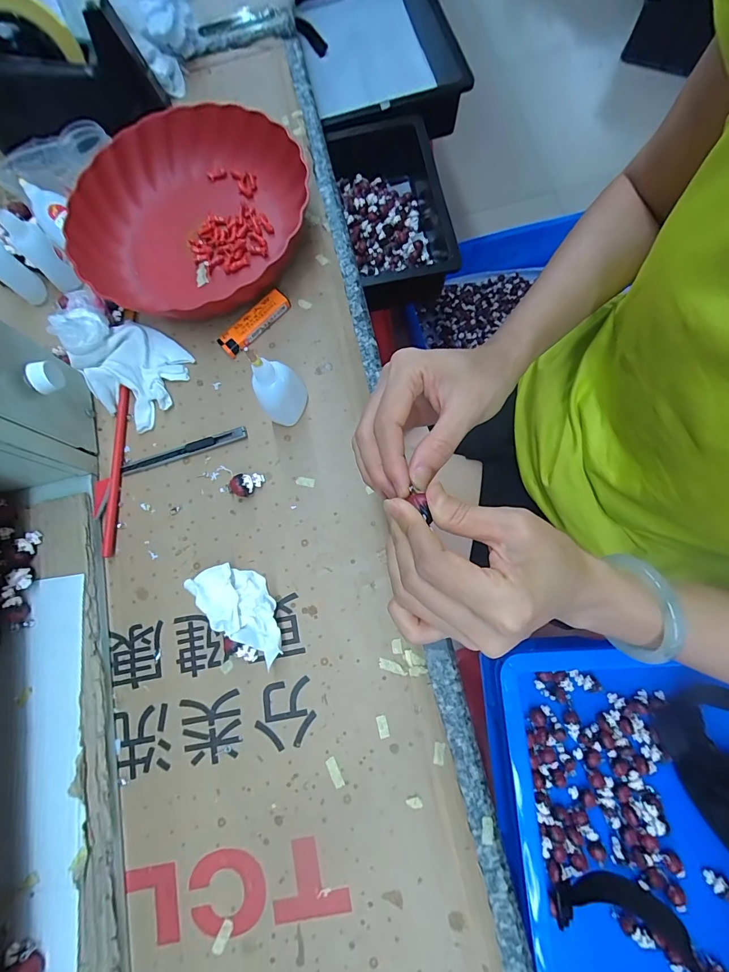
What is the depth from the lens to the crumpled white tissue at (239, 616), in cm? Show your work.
Edges: (205, 569), (269, 669)
Actual size across the view ≈ 9.8 cm
Size in the image = sqrt((269 - 205)^2 + (669 - 569)^2) = 119 px
Focal length ≈ 400 px
Distance from the camera = focal length * actual size / size in the image = 400 * 9.8 / 119 = 32.9 cm
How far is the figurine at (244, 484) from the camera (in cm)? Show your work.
Edges: (228, 485), (264, 483)
Actual size across the view ≈ 3.3 cm
Size in the image = sqrt((264 - 228)^2 + (485 - 483)^2) = 36 px
Distance from the camera = focal length * actual size / size in the image = 400 * 3.3 / 36 = 36.7 cm
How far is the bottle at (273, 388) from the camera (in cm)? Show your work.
Edges: (248, 350), (300, 419)
Actual size across the view ≈ 7.3 cm
Size in the image = sqrt((300 - 248)^2 + (419 - 350)^2) = 86 px
Distance from the camera = focal length * actual size / size in the image = 400 * 7.3 / 86 = 34.0 cm
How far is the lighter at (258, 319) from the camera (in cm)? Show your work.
Edges: (224, 351), (285, 295)
Actual size across the view ≈ 8.2 cm
Size in the image = sqrt((285 - 224)^2 + (351 - 295)^2) = 83 px
Distance from the camera = focal length * actual size / size in the image = 400 * 8.2 / 83 = 39.5 cm
